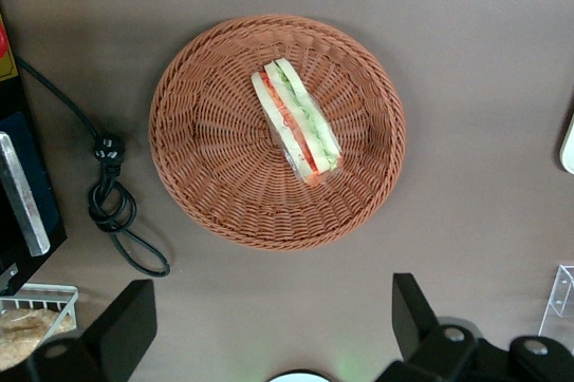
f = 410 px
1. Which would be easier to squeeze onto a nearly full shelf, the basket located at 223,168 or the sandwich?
the sandwich
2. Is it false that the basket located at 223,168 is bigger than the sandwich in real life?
no
